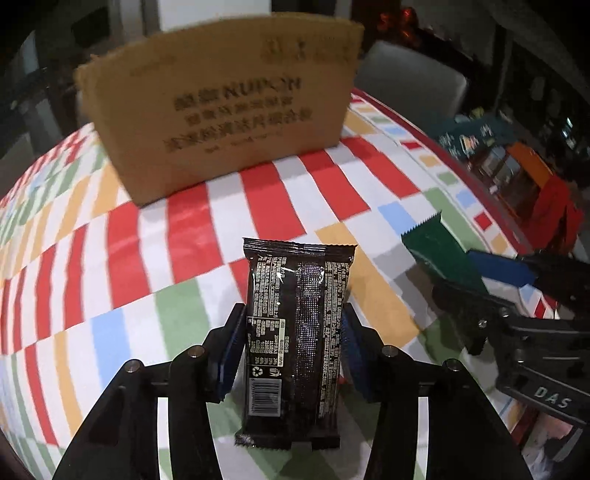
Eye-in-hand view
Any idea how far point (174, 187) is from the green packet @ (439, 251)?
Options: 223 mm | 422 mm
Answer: 223 mm
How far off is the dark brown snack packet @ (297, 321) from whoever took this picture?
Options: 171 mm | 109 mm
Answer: 109 mm
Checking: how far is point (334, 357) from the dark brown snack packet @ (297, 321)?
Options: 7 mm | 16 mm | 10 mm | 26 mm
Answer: 26 mm
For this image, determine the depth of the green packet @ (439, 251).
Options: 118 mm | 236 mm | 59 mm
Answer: 118 mm
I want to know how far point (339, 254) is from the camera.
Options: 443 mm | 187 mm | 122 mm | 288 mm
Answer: 122 mm
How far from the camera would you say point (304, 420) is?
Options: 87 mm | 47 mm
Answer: 87 mm
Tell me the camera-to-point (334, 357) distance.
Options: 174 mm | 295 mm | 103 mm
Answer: 103 mm
